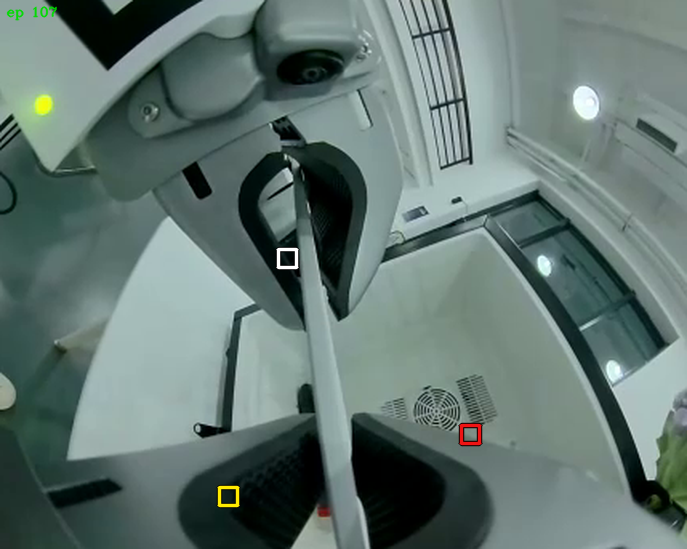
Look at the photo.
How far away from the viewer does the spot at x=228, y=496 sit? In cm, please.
2.9

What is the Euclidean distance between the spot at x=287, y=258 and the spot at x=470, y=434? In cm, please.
42.5

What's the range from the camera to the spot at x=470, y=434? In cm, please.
32.9

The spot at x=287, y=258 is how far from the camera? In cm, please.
11.3

